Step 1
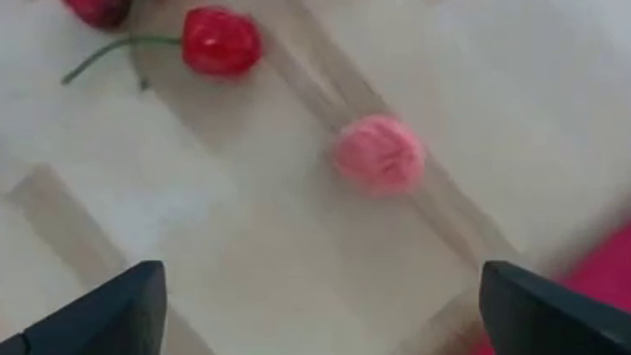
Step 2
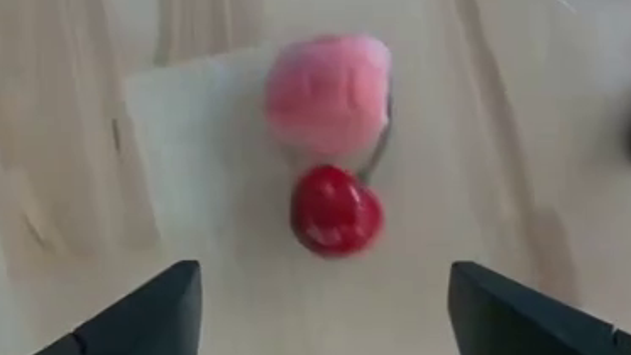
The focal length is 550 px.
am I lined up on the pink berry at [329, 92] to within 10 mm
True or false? false
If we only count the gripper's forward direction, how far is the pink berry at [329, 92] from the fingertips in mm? Roughly 34 mm ahead of the tips.
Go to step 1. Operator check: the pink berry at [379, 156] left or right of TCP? Right for the pink berry at [379, 156].
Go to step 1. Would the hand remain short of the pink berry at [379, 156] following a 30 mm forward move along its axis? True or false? true
